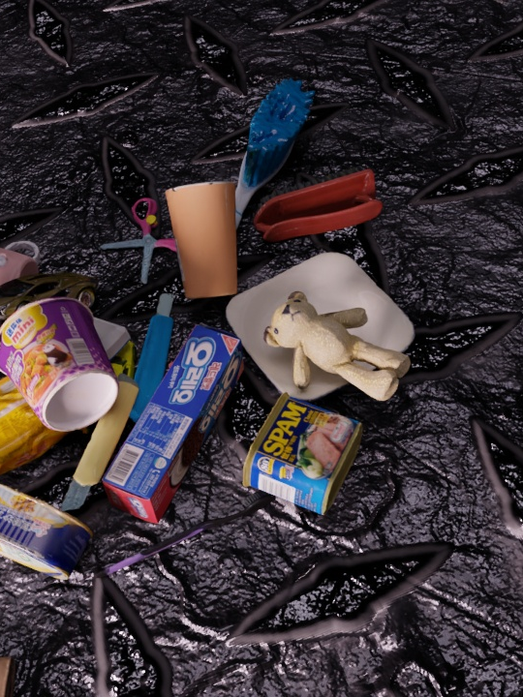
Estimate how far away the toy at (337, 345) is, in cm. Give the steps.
Edges: (264, 331), (408, 369)
Physical size across the view ≈ 14.7 cm
Size in the image = sqrt((408 - 264)^2 + (369 - 331)^2) = 149 px
Focal length ≈ 890 px
Distance = focal length * physical size / size in the image = 890 * 14.7 / 149 = 87.8 cm
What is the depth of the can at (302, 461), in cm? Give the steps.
Edges: (256, 436), (348, 471)
Physical size across the view ≈ 9.3 cm
Size in the image = sqrt((348 - 256)^2 + (471 - 436)^2) = 98 px
Distance = focal length * physical size / size in the image = 890 * 9.3 / 98 = 84.5 cm
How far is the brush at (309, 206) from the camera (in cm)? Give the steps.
Edges: (255, 228), (375, 191)
Physical size across the view ≈ 14.6 cm
Size in the image = sqrt((375 - 255)^2 + (228 - 191)^2) = 126 px
Distance = focal length * physical size / size in the image = 890 * 14.6 / 126 = 103.1 cm
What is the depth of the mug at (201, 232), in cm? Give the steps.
Edges: (200, 183), (209, 298)
Physical size across the view ≈ 12.8 cm
Size in the image = sqrt((209 - 200)^2 + (298 - 183)^2) = 115 px
Distance = focal length * physical size / size in the image = 890 * 12.8 / 115 = 99.1 cm
